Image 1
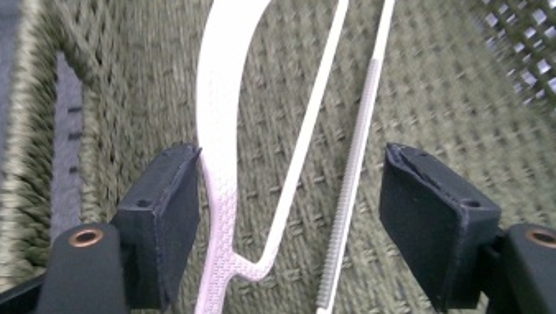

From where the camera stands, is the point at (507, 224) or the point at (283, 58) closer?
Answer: the point at (507, 224)
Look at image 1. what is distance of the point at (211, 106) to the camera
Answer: 0.093 m
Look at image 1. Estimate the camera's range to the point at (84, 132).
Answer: 0.139 m
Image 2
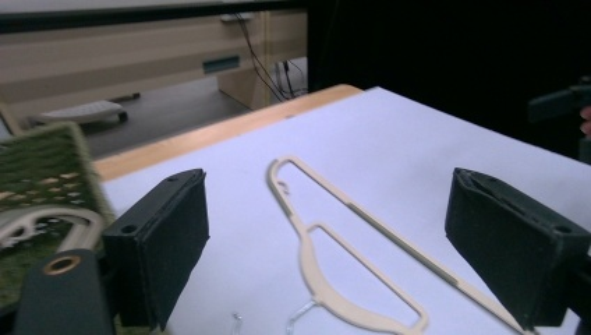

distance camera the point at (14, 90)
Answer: 1.094 m
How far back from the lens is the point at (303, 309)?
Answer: 0.276 m
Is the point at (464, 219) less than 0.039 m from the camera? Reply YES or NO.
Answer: NO
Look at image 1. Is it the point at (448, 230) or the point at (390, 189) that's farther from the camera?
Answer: the point at (390, 189)
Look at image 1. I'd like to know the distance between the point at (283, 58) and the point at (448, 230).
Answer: 0.189 m
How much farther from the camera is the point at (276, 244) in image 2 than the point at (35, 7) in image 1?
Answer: 0.228 m
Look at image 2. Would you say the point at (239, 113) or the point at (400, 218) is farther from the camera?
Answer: the point at (239, 113)
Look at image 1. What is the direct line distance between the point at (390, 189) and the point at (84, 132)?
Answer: 0.118 m
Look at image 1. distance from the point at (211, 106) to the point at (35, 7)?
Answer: 0.070 m
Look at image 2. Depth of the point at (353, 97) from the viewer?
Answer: 0.679 m
